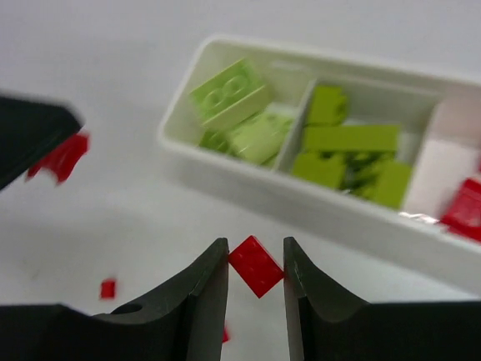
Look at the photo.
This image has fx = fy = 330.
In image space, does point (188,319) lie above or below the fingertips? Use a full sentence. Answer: Point (188,319) appears below the fingertips in the camera image.
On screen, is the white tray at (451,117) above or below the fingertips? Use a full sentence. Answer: In the 2D image, the white tray at (451,117) is above the fingertips.
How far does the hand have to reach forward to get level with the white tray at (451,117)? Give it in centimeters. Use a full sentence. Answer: The fingertips would draw level with the white tray at (451,117) after a forward move of 10.3cm.
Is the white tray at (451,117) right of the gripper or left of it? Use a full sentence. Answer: To bring the tool in line with the white tray at (451,117), nudge it right.
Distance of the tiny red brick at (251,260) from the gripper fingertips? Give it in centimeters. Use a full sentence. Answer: Measured from the fingertips, the tiny red brick at (251,260) is 0.7cm away.
